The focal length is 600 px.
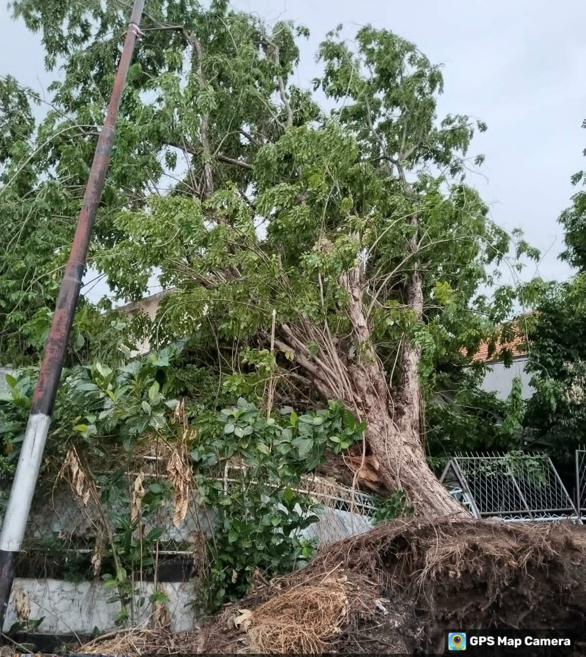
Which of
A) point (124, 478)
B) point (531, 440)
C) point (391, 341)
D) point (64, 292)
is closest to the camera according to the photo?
point (64, 292)

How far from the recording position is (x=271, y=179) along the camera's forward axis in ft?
31.7

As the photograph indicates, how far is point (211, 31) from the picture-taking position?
11398mm

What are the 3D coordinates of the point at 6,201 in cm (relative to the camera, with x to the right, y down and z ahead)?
(-450, -199, 939)

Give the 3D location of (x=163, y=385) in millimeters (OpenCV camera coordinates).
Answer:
(-1217, 532, 5621)

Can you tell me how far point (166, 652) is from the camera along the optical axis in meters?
5.01

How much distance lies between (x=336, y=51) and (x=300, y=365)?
635cm

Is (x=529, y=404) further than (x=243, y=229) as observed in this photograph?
Yes

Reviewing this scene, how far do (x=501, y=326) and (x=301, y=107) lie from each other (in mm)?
5385

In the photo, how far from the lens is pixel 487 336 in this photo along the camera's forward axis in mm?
9484

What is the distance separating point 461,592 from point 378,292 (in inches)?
195

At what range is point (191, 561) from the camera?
5.94m

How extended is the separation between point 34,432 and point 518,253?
338 inches

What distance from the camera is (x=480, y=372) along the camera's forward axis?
1180 cm

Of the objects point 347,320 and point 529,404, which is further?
point 529,404

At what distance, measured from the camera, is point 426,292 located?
1091 cm

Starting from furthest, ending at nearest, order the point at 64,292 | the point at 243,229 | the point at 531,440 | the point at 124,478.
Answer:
the point at 531,440 > the point at 243,229 > the point at 124,478 > the point at 64,292

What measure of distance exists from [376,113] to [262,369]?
22.6ft

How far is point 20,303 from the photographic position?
930 centimetres

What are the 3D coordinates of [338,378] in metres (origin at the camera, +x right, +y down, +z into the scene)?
(0.65, 0.72, 8.55)

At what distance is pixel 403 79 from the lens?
1179 centimetres

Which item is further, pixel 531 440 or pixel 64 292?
pixel 531 440

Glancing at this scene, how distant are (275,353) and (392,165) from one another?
5.19 m
